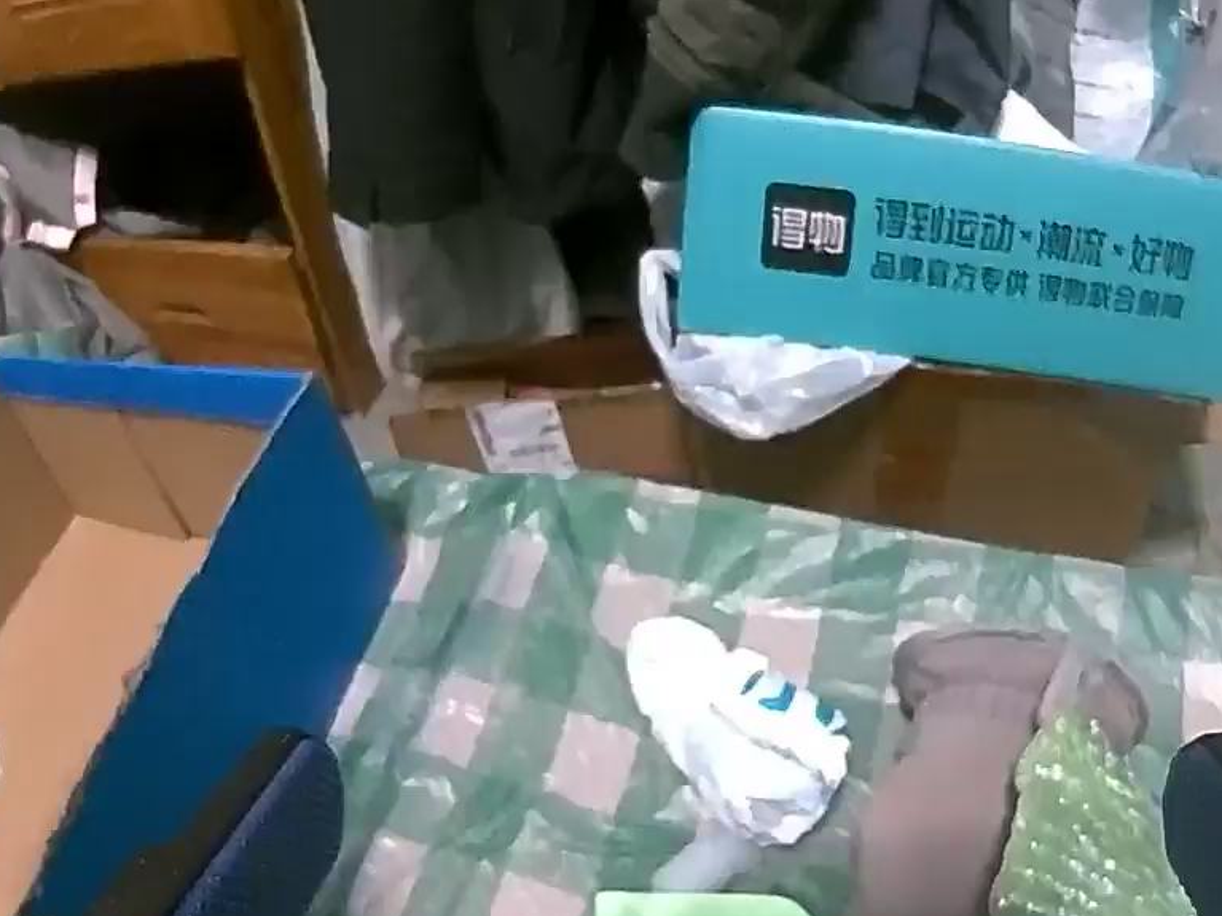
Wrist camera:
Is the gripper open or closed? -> The gripper is open.
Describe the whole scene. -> A green and white checkered plastic cover holds a crumpled white item, a brownish fabric item and something shiny and light green. An open blue box is on the left, and a teal box with Chinese writing sits on a cardboard box behind the cover. Wooden furniture and dark clothes are in the background.
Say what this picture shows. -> A gripper is held over a checkered plastic cover with a crumpled white item and a brownish fabric item on it, with boxes and dark clothes around.
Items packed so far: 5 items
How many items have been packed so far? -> 5 items
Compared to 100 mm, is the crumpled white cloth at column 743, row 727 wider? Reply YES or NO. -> NO
